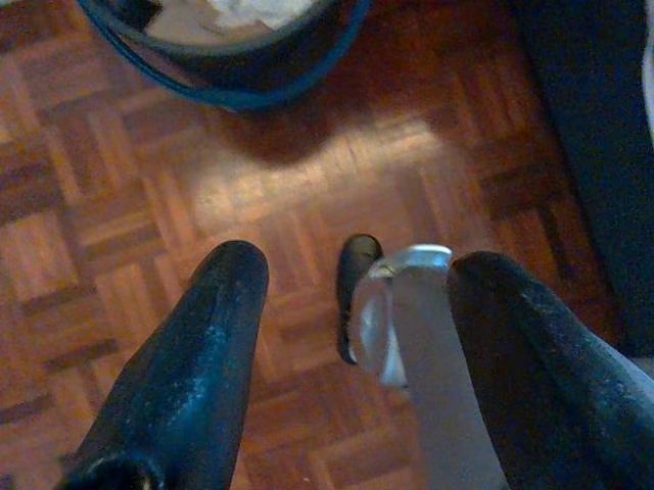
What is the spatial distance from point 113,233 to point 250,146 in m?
0.248

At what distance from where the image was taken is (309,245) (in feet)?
2.047

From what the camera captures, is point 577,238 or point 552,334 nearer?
point 552,334

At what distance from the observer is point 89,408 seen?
62.9 cm

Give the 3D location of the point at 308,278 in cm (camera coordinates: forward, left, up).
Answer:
(62.5, 2.8, -5.3)

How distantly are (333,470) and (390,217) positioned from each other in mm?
399

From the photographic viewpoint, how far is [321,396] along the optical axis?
63.2 cm

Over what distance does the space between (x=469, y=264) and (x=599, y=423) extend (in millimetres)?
45

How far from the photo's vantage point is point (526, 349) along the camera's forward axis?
2.60 inches

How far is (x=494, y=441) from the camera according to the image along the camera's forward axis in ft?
0.268

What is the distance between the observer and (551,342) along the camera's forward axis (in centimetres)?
6.4

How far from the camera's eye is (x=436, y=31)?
61.5cm

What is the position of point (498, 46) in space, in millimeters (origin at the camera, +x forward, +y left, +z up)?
(618, -260, 299)

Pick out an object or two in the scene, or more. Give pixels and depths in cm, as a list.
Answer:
- parquet floor (124,225): 63.0 cm

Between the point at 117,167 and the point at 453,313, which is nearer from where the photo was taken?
the point at 453,313

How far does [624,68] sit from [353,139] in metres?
0.337

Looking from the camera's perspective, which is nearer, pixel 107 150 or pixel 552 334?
pixel 552 334

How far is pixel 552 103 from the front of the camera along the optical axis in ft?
1.940
